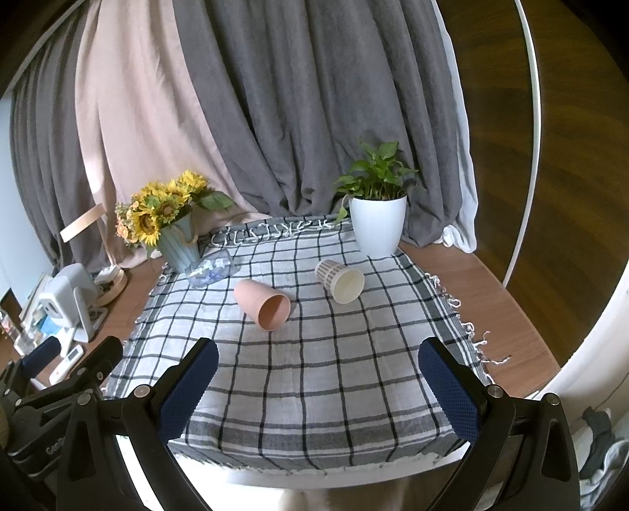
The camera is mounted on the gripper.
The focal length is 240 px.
From the camera, how far is pixel x=172, y=331?
around 443 mm
Is a paper cup in the frame? (Y/N)
Y
Can you see a pink cup? (Y/N)
Y
Give the pixel coordinates of the checked cloth.
x=314, y=377
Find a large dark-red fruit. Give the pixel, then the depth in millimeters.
can't see any large dark-red fruit
Check: pixel x=401, y=453 nearer than 500 mm to camera? (Y/N)
Y
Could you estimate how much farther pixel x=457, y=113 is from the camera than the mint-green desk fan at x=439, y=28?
not in frame
